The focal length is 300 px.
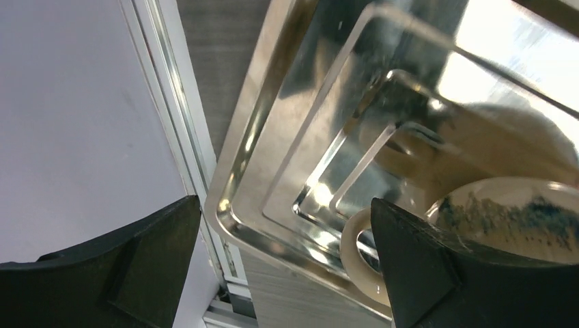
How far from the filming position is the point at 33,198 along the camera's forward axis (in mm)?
179

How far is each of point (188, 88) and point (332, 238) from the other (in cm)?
15.9

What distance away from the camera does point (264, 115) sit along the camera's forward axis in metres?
0.189

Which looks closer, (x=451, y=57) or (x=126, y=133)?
(x=451, y=57)

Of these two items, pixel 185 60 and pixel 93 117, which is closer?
pixel 185 60

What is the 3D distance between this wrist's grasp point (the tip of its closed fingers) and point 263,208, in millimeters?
98

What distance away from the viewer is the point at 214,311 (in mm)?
428

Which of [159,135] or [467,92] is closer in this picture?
[467,92]

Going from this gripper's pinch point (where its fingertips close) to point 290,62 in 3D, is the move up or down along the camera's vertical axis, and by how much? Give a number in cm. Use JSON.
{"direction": "up", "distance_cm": 7.5}

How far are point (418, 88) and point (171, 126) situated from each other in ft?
0.707

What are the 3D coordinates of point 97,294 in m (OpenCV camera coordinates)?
(-0.046, 0.031, 0.070)

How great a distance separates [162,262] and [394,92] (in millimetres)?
136

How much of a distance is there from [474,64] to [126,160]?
10.05 inches

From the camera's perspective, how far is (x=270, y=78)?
0.168m

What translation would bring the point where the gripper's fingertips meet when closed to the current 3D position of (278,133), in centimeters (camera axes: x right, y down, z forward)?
(-0.5, -3.9, 4.6)

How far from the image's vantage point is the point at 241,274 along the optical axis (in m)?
0.350

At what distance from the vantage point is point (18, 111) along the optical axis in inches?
6.49

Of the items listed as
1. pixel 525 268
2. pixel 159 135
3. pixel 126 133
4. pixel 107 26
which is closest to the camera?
pixel 525 268

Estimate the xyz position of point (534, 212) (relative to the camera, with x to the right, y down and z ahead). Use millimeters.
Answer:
(121, 23, 144)

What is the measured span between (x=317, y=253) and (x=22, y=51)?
24.1 centimetres

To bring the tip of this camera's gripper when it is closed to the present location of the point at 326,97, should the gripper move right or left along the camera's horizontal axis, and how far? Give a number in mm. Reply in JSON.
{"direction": "right", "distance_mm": 24}

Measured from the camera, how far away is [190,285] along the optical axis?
14.87 inches

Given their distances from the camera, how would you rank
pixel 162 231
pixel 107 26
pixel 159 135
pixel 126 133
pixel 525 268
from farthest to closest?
pixel 159 135, pixel 126 133, pixel 107 26, pixel 162 231, pixel 525 268

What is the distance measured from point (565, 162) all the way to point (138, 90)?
0.290 metres

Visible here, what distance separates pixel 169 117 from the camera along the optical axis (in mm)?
259

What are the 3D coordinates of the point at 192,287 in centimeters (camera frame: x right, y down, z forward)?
(-12.6, 15.8, 38.3)

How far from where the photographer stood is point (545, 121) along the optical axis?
143 millimetres
